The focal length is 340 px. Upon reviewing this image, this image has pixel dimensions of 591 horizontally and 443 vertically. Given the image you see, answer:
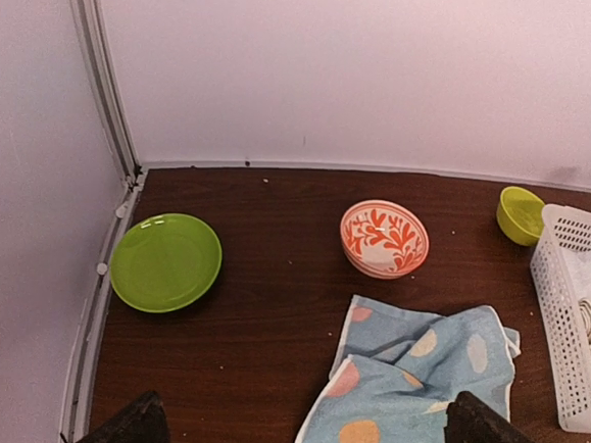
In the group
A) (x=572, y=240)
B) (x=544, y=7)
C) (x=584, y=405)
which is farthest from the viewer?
(x=572, y=240)

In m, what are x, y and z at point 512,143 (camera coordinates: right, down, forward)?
(0.419, -0.156, 0.563)

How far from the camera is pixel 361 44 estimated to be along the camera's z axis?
1.448ft

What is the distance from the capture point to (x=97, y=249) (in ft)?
1.566

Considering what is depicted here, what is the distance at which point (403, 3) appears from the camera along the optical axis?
0.392 meters

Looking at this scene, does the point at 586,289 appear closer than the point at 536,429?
No

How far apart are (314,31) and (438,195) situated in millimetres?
335

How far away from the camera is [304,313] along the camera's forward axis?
0.400 m

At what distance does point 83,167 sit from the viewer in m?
0.430

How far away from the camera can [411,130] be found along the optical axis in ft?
1.811

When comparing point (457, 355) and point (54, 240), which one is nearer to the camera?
point (457, 355)

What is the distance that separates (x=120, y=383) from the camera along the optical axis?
0.323 meters

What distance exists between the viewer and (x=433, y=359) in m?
0.341

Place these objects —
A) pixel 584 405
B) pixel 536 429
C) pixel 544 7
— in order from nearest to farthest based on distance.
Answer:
pixel 584 405
pixel 536 429
pixel 544 7

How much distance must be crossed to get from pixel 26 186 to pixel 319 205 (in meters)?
0.401

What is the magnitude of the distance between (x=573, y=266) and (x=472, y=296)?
17.5cm

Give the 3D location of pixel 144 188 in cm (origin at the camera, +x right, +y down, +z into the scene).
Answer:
(-24.6, -5.6, 52.3)

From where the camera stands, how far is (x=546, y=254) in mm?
401

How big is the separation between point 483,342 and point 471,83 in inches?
15.64

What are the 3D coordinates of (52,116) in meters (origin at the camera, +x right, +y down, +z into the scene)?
(-0.300, -0.132, 0.340)

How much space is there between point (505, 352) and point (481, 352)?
0.166 ft

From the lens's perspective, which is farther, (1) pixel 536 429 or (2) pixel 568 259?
(2) pixel 568 259

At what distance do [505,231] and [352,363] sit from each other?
351 millimetres
